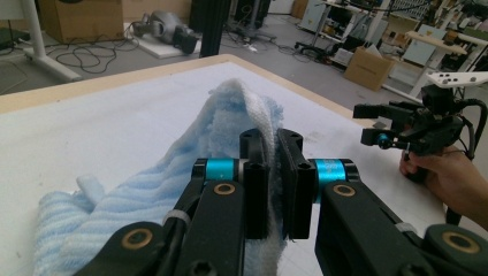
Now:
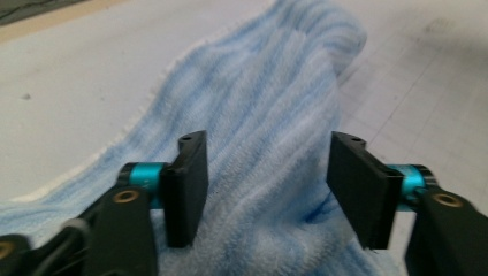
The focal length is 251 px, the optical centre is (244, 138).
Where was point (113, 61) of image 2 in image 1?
[56, 149]
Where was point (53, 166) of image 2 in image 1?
out of view
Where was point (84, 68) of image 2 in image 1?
[28, 154]
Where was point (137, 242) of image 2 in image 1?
on the gripper
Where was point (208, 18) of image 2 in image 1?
[147, 116]
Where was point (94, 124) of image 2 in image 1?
[30, 206]
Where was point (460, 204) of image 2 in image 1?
on the gripper
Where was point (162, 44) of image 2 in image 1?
[104, 136]
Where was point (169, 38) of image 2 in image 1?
[111, 131]
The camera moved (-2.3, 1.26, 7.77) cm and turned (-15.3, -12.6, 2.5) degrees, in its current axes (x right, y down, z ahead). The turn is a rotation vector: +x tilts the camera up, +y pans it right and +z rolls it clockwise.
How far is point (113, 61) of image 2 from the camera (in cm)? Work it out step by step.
Same point in image 1: (56, 149)
Lens distortion: small
Without the rotation = (56, 149) rotated by (15.3, 12.6, -2.5) degrees = (128, 90)
Parallax in y = 90 - 61 = 29 px
Pixels from centre = 90 - 138 = -48 px
Depth = (focal length * move down - pixels from centre * move ahead) / parallax = (251 * 1.26 - (-48) * 7.77) / 29 = (316.26 - (-372.96)) / 29 = 689.22 / 29 = 23.8 cm
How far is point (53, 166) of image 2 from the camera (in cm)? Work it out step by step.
Same point in image 1: out of view, so can't triangulate
Estimated depth ~ 16.0 cm
